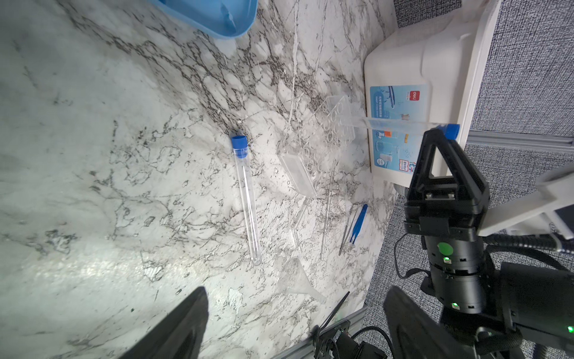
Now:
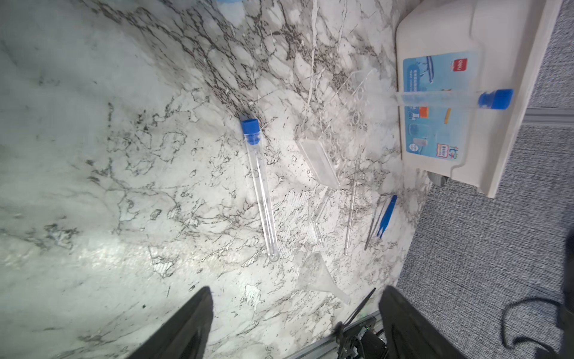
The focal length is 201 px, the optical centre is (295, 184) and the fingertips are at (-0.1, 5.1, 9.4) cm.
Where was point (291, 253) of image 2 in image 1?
[271, 258]
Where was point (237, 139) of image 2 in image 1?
[226, 153]
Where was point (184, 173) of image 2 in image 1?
[178, 183]
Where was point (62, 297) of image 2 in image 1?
[56, 301]
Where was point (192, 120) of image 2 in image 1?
[187, 136]
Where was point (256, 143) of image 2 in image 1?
[244, 156]
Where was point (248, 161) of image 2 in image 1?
[236, 173]
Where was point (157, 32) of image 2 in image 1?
[161, 61]
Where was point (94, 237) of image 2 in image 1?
[91, 242]
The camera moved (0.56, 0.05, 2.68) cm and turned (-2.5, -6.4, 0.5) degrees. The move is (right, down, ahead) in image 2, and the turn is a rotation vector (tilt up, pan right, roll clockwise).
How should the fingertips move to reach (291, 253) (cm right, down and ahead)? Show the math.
In image 1: (271, 258)
Lens distortion: small
Without the rotation = (271, 258) rotated by (2.5, 6.4, -0.5) degrees = (294, 248)
Disparity in y = 248 - 253 = -5 px, too small to triangulate
Depth by eye ~ 28.3 cm
Right of the camera ~ -0.6 cm
Down from the camera ~ 9.2 cm
Offset = (right, down, depth) - fingertips = (-0.6, 9.2, 28.3) - (-0.1, 5.1, 9.4) = (-0.5, 4.1, 18.9) cm
Would the fingertips close on that exact spot? no
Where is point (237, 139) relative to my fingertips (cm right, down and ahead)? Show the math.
In image 1: (226, 153)
Lens distortion: small
Without the rotation = (226, 153) rotated by (2.5, 6.4, -0.5) degrees = (250, 146)
Disparity in x = 250 - 237 = 13 px
Pixels from centre = 250 - 295 = -45 px
Depth = (focal length * move right - pixels from centre * move ahead) / disparity = (201 * 0.56 - (-45) * 2.68) / 13 = (112.56 - (-120.6)) / 13 = 233.16 / 13 = 17.9 cm
Right of the camera ~ -5.2 cm
Down from the camera ~ -3.7 cm
Offset = (right, down, depth) - fingertips = (-5.2, -3.7, 17.9) - (-0.1, 5.1, 9.4) = (-5.1, -8.8, 8.5) cm
Would the fingertips close on that exact spot? no
